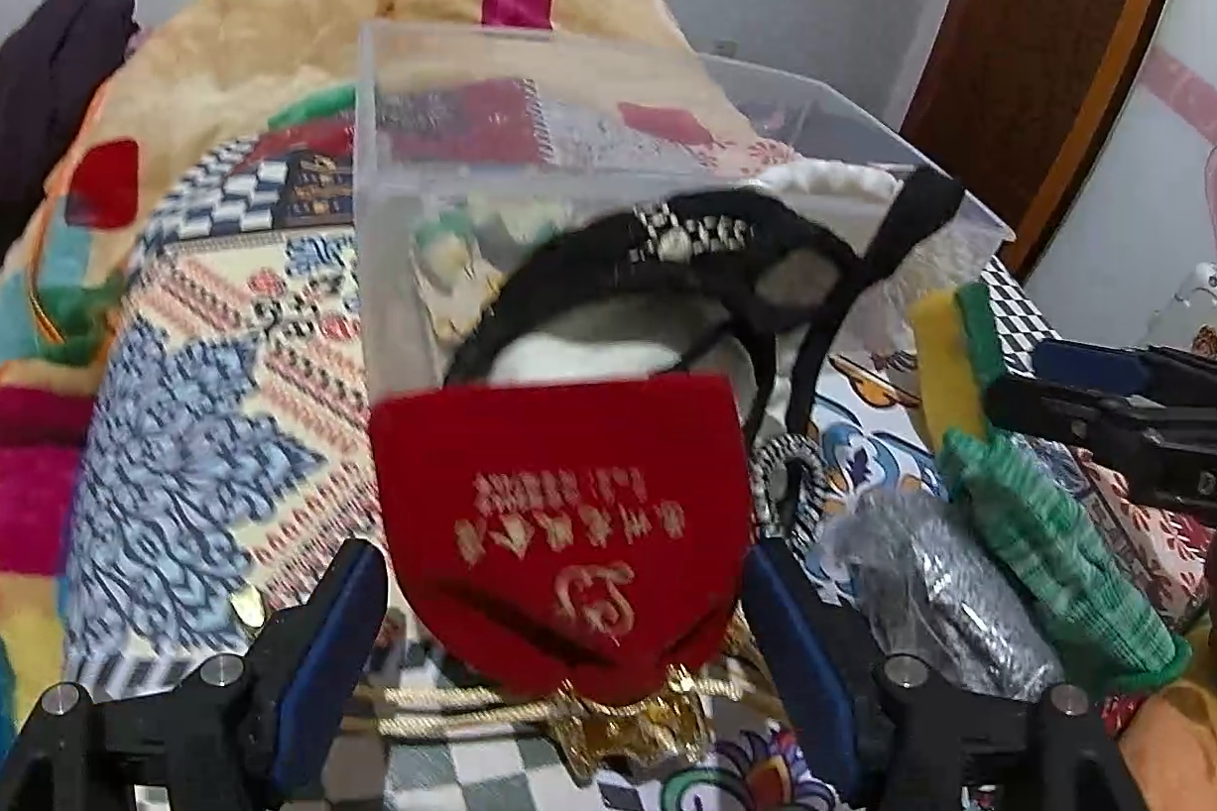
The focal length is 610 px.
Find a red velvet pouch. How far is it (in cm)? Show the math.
Position in the image: (565, 514)
Endpoints: (556, 384), (573, 689)
Size in the image = sqrt((573 - 556)**2 + (689 - 384)**2) = 305 px
True size ~ 6.0 cm
Distance = focal length * true size / size in the image = 610 * 6.0 / 305 = 12.0 cm
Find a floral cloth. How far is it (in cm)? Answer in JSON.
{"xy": [457, 268], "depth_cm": 14.5}
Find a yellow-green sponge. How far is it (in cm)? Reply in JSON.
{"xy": [951, 367], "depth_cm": 19.2}
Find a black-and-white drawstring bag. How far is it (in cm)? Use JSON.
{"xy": [683, 268], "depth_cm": 13.6}
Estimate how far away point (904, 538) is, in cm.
13.1
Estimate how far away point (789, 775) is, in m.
0.120
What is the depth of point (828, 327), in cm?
17.0
